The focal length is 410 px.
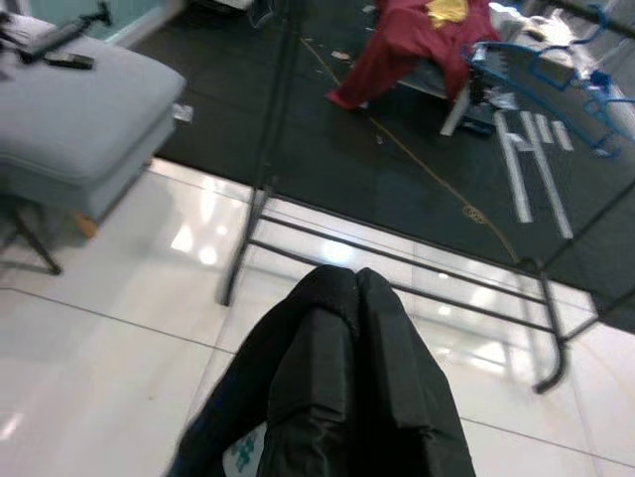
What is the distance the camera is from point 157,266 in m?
1.088

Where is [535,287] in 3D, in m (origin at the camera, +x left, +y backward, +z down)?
(-0.753, -1.415, 0.173)

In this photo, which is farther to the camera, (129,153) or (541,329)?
(541,329)

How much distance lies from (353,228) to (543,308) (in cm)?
69.5

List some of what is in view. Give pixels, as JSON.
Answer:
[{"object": "grey seat", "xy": [69, 110]}]

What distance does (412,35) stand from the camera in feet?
5.075

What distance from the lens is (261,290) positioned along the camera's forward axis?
44.29 inches

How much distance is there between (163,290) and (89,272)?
188 millimetres

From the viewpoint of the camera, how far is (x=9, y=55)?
962 mm

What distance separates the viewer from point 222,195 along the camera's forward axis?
4.273ft

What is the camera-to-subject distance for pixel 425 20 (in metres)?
1.562

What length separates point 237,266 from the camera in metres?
1.027

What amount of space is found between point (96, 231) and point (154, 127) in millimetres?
326

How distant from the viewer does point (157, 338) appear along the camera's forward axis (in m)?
0.971

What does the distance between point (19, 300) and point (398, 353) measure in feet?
3.753

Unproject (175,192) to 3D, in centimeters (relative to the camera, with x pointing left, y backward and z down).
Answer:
(46.1, -126.2, -14.5)

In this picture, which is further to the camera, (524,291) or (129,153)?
(524,291)
